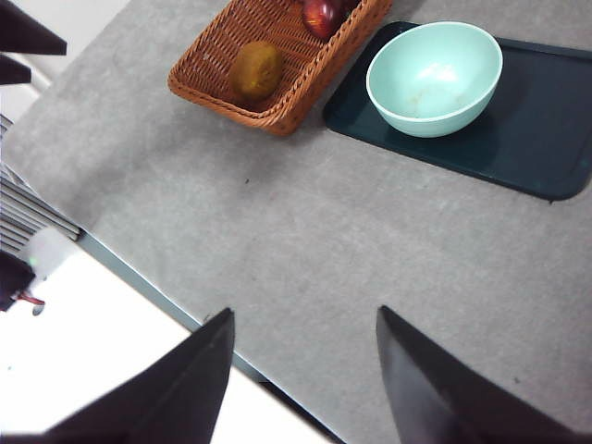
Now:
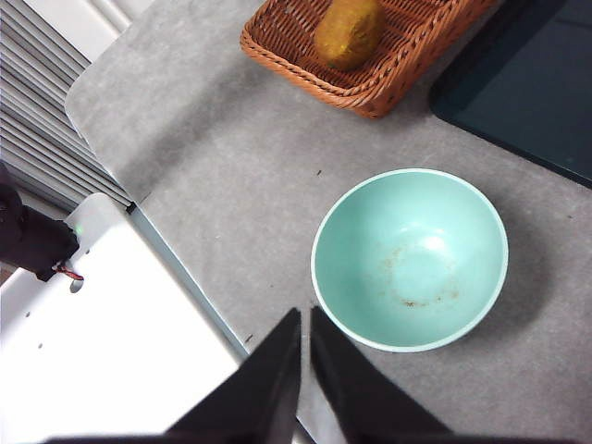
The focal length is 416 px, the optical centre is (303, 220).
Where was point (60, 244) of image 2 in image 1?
[16, 275]
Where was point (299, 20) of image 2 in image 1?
[215, 65]
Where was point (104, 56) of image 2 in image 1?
[35, 107]
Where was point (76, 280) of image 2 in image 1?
[37, 305]
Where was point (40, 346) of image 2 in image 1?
[9, 368]
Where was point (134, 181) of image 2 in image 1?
[81, 211]
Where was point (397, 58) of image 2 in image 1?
[294, 88]
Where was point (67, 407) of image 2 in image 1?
[46, 412]
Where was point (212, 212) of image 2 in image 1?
[159, 225]
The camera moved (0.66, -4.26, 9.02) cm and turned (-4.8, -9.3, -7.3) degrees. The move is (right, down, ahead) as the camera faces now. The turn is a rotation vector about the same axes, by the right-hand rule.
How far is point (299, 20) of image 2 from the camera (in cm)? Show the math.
In image 1: (215, 65)
Lens distortion: small
With the camera's turn undone = (215, 65) rotated by (4.8, 9.3, 7.3) degrees = (305, 21)
Parallax in x = 305 - 299 = 6 px, too small to triangulate
Depth ≈ 43.8 cm
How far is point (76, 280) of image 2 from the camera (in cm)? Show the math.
In image 1: (37, 305)
Lens distortion: small
With the camera's turn undone = (37, 305) rotated by (4.8, 9.3, 7.3) degrees = (120, 237)
Parallax in x = 120 - 76 = 44 px
Pixels from centre = 120 - 303 = -183 px
Depth = (focal length · move right - pixels from centre · move ahead) / parallax = (416 · 0.66 - (-183) · 9.02) / 44 = (274.56 - (-1650.66)) / 44 = 1925.22 / 44 = 43.8 cm
